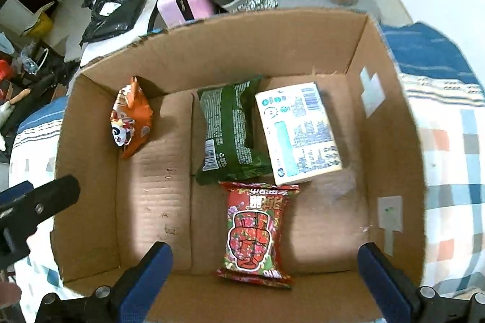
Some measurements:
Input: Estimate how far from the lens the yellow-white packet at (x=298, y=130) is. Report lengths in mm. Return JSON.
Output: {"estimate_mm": 196}
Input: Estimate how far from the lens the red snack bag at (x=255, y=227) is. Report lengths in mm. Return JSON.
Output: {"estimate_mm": 208}
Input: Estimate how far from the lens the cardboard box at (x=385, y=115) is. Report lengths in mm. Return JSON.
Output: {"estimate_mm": 171}
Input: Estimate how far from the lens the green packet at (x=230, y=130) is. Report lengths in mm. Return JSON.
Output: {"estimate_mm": 209}
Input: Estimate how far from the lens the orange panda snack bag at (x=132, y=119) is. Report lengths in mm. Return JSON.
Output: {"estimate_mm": 231}
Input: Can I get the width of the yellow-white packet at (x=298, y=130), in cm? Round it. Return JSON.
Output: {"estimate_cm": 6}
